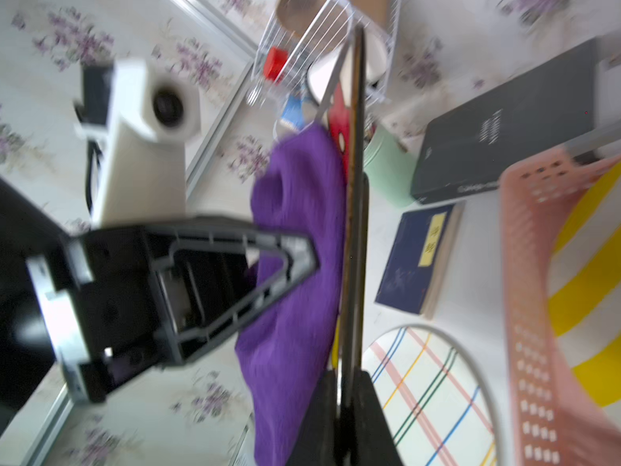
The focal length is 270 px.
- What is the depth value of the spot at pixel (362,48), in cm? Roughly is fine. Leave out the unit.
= 8
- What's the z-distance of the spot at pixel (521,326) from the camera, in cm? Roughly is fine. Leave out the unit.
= 24
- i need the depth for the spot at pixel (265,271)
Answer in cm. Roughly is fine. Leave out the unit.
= 13
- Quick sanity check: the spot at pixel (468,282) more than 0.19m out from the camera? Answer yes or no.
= Yes
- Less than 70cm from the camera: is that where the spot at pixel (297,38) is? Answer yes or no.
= Yes
